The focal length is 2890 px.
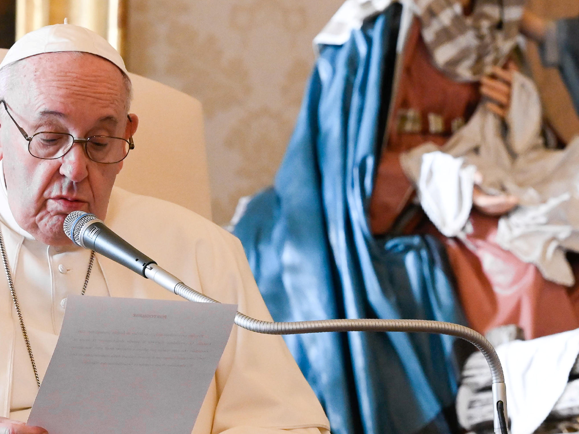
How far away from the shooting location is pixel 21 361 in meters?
4.22

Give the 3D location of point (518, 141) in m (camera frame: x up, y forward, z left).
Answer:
(0.21, 8.18, -0.65)

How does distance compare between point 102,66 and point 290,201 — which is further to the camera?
point 290,201

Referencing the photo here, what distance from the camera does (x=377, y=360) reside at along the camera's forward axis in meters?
7.32

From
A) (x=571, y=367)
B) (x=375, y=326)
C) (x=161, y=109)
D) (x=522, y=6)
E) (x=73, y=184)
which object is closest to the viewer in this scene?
(x=375, y=326)

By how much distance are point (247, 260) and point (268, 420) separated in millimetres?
1654

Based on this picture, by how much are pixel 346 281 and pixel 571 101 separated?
2030 millimetres

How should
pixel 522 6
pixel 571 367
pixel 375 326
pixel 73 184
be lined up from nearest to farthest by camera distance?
pixel 375 326, pixel 73 184, pixel 571 367, pixel 522 6

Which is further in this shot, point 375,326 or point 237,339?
point 237,339

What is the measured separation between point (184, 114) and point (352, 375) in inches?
83.7

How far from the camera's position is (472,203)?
7572 millimetres

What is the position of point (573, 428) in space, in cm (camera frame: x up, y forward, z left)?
(-50, 682, -67)

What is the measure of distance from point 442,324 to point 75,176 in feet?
4.07

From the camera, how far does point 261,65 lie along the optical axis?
373 inches

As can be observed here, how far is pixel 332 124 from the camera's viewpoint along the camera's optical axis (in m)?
7.99

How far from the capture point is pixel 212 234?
15.6 feet

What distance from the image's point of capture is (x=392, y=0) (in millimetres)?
8095

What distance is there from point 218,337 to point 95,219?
23 cm

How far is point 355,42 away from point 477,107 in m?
0.45

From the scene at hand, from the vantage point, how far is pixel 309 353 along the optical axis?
738 cm

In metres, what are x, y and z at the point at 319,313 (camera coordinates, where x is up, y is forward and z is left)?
(-0.25, 7.53, -0.08)

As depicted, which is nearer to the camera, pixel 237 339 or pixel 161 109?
pixel 237 339

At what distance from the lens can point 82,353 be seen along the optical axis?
11.2ft
